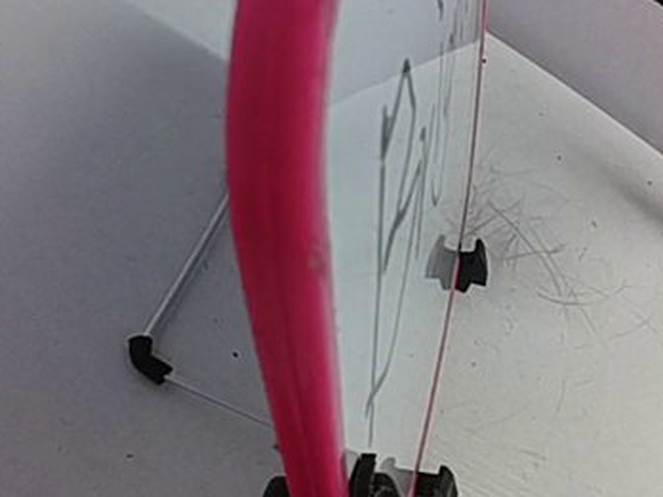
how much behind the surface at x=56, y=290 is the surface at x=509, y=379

8.6 cm.

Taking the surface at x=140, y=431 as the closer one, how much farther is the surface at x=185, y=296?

5.3 cm.

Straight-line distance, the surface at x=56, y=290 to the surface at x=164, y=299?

5.6 cm.

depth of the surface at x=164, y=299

32.9 cm.

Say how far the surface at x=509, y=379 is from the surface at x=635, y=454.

10.9 cm.

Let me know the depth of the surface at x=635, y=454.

39.1 cm.

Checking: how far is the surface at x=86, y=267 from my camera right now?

31.9 cm.

